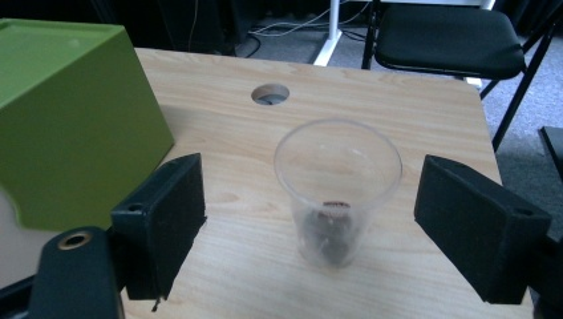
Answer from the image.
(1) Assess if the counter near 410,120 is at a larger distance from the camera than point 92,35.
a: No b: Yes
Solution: b
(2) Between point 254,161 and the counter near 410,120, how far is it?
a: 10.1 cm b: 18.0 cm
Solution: b
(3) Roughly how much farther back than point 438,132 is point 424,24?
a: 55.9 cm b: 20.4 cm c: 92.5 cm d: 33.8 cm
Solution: a
